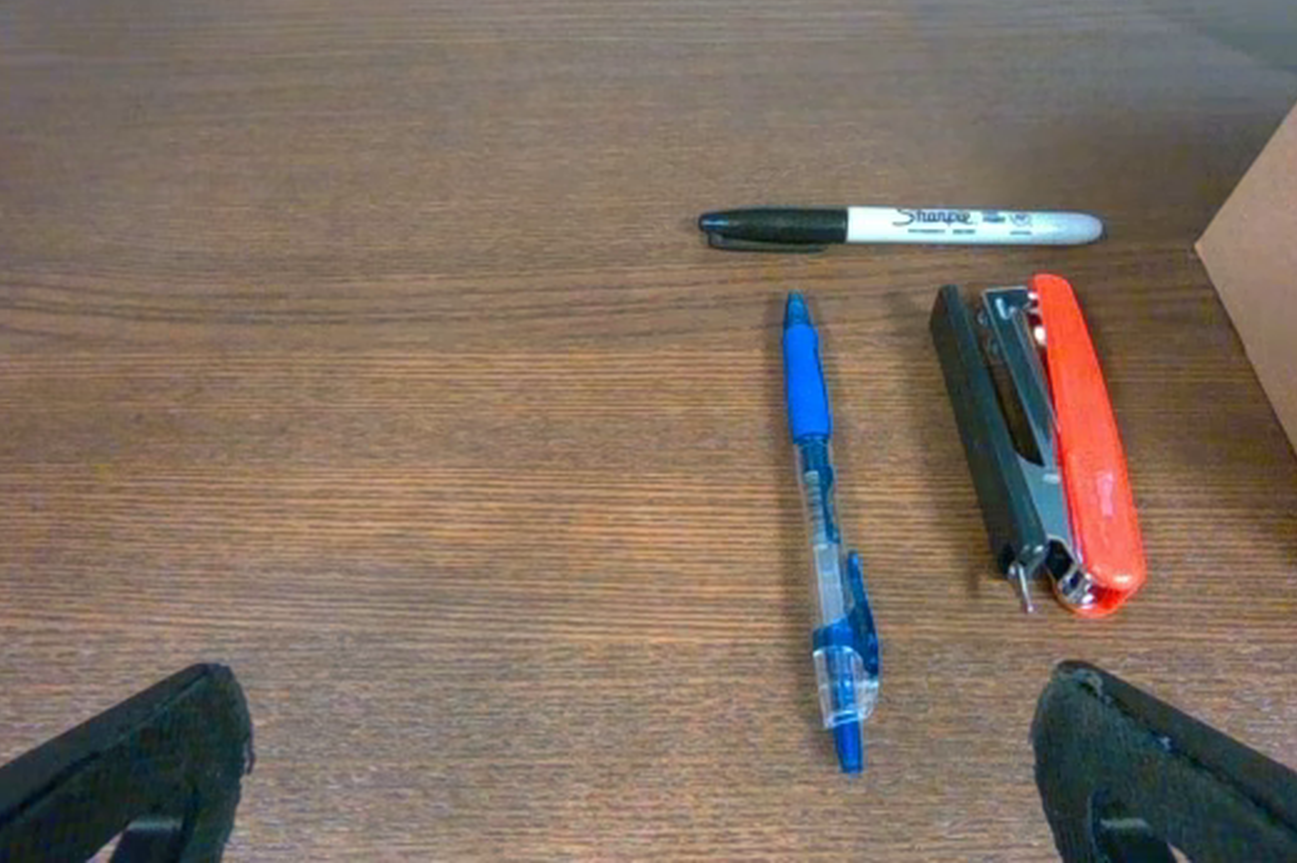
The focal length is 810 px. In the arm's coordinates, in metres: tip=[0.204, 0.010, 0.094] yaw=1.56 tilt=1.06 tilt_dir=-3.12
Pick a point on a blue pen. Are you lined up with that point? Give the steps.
Blue pen: pixel (844, 627)
Going straight down, the gripper lands at: (667, 833)
Offset right in the picture: about 0.044 m
Offset up in the picture: about 0.045 m
Picture right, in the arm's axes = (cos(yaw), sin(yaw)) = (cos(1.56), sin(1.56)) = (0.011, 1.000)
Picture up, in the arm's axes = (-sin(yaw), cos(yaw)) = (-1.000, 0.011)
Move = offset right * picture right + offset up * picture up = 0.044 * (0.011, 1.000) + 0.045 * (-1.000, 0.011) = (-0.045, 0.044) m
Target = tip + move = (0.204, 0.010) + (-0.045, 0.044) = (0.159, 0.054) m
Length of the move = sqrt((-0.045)^2 + 0.044^2) = 0.063 m
Lined up (within 0.02 m)? 0.063 >= 0.02, so no
